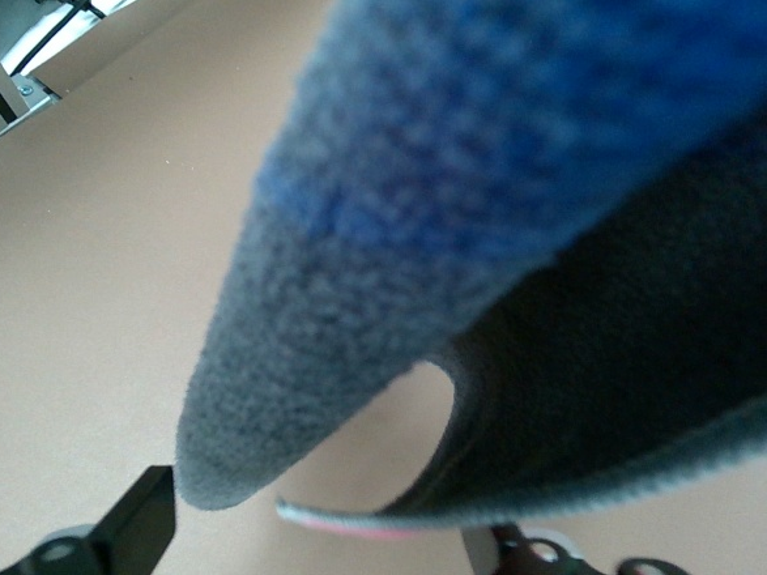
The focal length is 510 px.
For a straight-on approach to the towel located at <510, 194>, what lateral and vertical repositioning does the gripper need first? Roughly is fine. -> Right 32 millimeters and up 83 millimeters.
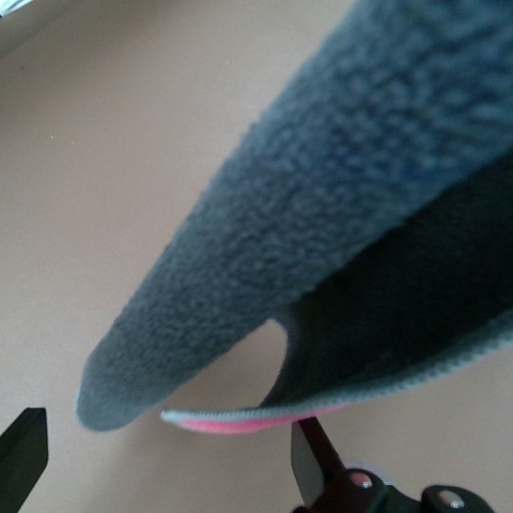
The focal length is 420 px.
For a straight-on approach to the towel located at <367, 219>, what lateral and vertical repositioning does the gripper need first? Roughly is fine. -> Right 49 millimeters and up 78 millimeters.
